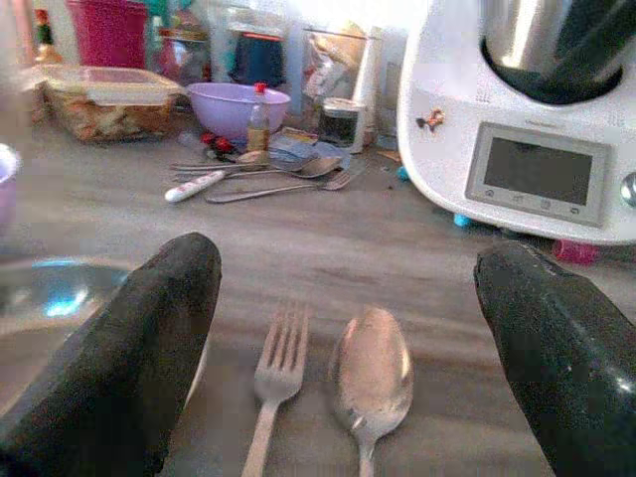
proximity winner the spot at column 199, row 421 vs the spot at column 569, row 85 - the spot at column 199, row 421
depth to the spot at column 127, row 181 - 39cm
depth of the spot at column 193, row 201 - 37cm
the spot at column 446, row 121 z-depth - 41cm
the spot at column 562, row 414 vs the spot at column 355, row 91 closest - the spot at column 562, row 414
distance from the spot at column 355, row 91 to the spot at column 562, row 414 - 59cm
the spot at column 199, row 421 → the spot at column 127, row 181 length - 29cm
